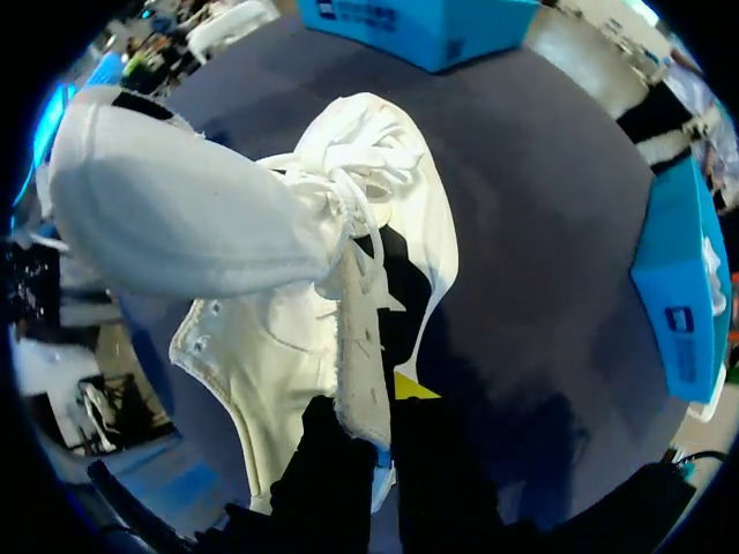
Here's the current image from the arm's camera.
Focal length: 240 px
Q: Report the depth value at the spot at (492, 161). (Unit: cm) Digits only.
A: 23.5
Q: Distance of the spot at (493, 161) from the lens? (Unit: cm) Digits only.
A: 23.5
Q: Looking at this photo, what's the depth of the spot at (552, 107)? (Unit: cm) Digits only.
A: 24.2
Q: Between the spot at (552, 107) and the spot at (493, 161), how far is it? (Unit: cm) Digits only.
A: 20.2
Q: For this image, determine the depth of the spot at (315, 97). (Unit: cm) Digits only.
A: 25.3
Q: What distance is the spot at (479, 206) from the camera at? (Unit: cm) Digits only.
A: 23.1
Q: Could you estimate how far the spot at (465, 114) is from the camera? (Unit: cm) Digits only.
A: 24.2
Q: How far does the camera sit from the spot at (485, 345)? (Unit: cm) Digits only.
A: 21.8
